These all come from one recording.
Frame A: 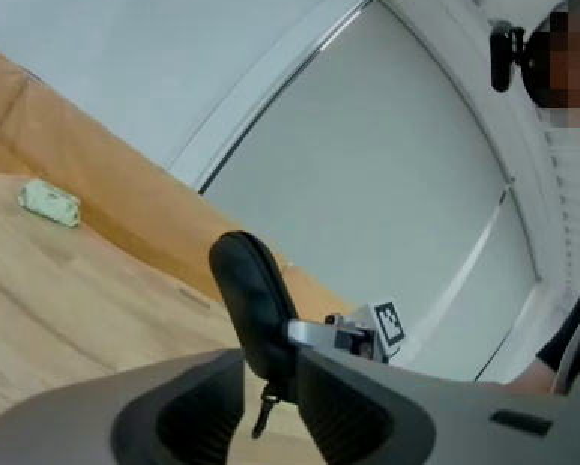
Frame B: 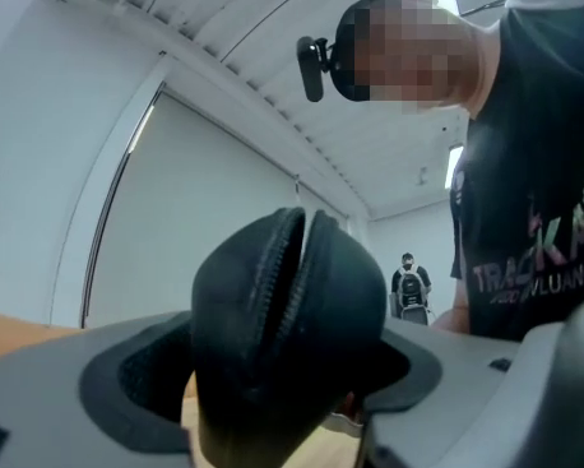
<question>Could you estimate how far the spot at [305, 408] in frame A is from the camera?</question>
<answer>around 97 millimetres</answer>
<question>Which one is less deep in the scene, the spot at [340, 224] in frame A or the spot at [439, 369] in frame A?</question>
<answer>the spot at [340, 224] in frame A</answer>
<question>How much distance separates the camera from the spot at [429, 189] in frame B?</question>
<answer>around 3536 millimetres</answer>
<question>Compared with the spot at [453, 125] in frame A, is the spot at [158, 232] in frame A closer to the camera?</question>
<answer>yep</answer>
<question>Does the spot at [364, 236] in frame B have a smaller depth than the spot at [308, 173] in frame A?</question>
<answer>nope</answer>
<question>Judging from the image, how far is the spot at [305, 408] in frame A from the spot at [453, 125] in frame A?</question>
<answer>around 1729 millimetres</answer>
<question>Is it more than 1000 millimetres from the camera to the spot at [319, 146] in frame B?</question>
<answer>yep</answer>
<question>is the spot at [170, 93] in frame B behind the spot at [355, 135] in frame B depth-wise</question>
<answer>nope</answer>
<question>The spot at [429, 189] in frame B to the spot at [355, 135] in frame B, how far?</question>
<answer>around 2461 millimetres</answer>
